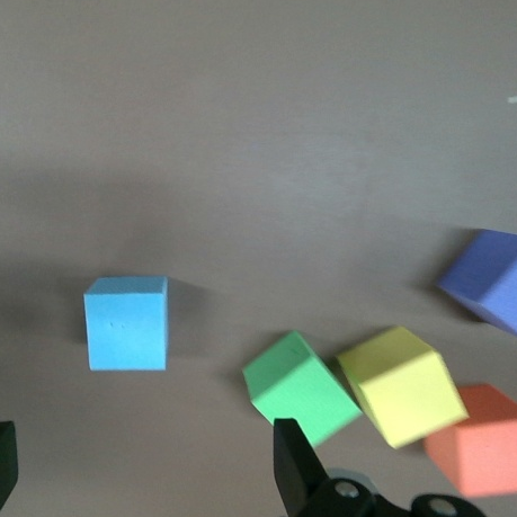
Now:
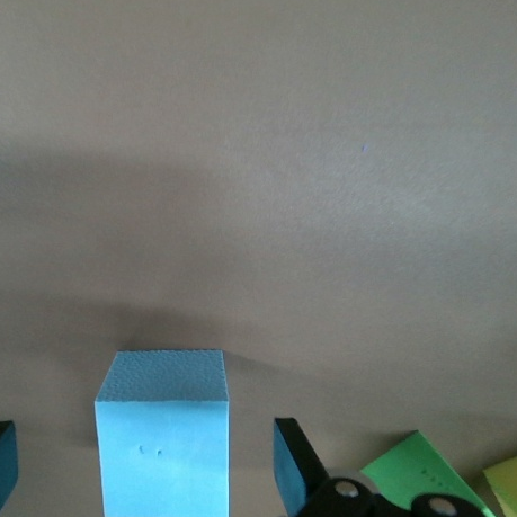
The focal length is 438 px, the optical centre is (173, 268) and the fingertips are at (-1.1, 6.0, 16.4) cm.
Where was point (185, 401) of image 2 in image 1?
[137, 294]
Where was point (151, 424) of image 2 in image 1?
[117, 308]
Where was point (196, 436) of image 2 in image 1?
[144, 315]
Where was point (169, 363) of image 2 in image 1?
[131, 280]
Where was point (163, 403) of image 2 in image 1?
[124, 295]
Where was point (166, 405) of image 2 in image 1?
[126, 296]
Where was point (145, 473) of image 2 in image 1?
[114, 339]
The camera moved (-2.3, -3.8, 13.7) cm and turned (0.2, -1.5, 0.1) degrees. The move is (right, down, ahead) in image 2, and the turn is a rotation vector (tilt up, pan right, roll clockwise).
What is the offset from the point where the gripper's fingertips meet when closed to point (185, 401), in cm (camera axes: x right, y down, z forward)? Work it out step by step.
Match in image 1: (137, 294)
Lens distortion: small
Corrected for the turn = (137, 294) rotated by (-0.2, 1.5, -0.1) degrees = (149, 296)
Disparity in y = 296 − 401 = -105 px
Pixels from centre = 296 − 268 = 28 px
Depth = (focal length × move down − pixels from centre × move ahead) / disparity = (438 × (-3.8) − 28 × 13.7) / (-105) = (-1664.4 − 383.6) / (-105) = -2048 / (-105) = 19.5 cm
Right of the camera = (x − centre x) × depth / focal length = (185 − 173) × 19.5 / 438 = 0.5 cm
Down from the camera = (y − centre y) × depth / focal length = (401 − 268) × 19.5 / 438 = 5.9 cm
From the fingertips = (right, down, depth) − fingertips = (0.5, 5.9, 19.5) − (-1.1, 6.0, 16.4) = (1.6, -0.1, 3.1) cm
Between the fingers? no
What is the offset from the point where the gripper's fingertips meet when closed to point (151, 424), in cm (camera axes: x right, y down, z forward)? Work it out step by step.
Match in image 1: (117, 308)
Lens distortion: small
Corrected for the turn = (117, 308) rotated by (-0.2, 1.5, -0.1) degrees = (129, 310)
Disparity in y = 310 − 424 = -114 px
Pixels from centre = 310 − 268 = 42 px
Depth = (focal length × move down − pixels from centre × move ahead) / disparity = (438 × (-3.8) − 42 × 13.7) / (-114) = (-1664.4 − 575.4) / (-114) = -2239.8 / (-114) = 19.6 cm
Right of the camera = (x − centre x) × depth / focal length = (151 − 173) × 19.6 / 438 = -1.0 cm
Down from the camera = (y − centre y) × depth / focal length = (424 − 268) × 19.6 / 438 = 7.0 cm
From the fingertips = (right, down, depth) − fingertips = (-1.0, 7.0, 19.6) − (-1.1, 6.0, 16.4) = (0.1, 1.0, 3.2) cm
Between the fingers? no
